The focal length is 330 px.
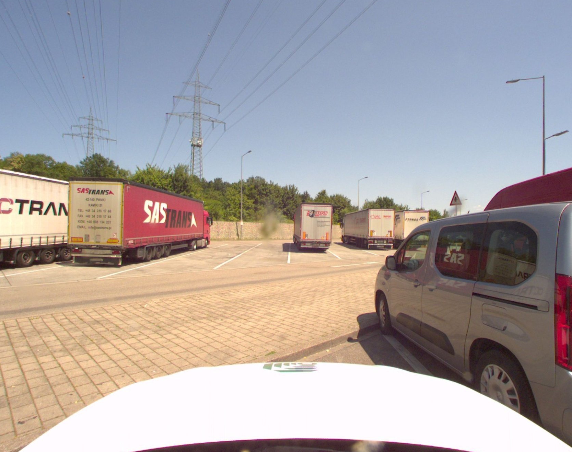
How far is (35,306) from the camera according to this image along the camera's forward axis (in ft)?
23.3

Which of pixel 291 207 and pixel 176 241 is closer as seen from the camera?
pixel 176 241

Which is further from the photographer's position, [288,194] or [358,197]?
[358,197]

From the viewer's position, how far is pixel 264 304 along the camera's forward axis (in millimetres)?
6605

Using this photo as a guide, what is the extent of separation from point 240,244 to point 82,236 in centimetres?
2368

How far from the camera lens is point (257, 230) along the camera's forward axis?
168 feet

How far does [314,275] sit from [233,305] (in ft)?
20.8

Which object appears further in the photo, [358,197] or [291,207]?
[358,197]

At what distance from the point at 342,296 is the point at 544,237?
5756 mm

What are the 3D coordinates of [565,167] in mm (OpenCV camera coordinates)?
(4227, -863, 5060)

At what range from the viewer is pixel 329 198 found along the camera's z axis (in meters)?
71.0

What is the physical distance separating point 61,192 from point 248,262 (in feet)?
33.1

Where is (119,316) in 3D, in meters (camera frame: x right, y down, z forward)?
(-2.91, 1.56, 5.77)

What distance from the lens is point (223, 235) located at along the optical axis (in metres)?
46.9

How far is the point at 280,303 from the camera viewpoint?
686cm

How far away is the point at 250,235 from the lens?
1973 inches

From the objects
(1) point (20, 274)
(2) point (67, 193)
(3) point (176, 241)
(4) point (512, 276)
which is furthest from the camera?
(3) point (176, 241)

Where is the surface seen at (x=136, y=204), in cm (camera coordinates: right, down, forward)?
(-732, -103, 1636)

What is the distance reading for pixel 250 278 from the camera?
1173cm

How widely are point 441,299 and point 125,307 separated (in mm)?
5633

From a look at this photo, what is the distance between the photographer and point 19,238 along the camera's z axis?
559 inches

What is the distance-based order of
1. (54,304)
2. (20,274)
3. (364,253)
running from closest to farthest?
(54,304) < (20,274) < (364,253)

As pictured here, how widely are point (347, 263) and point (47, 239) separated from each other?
14.9 m
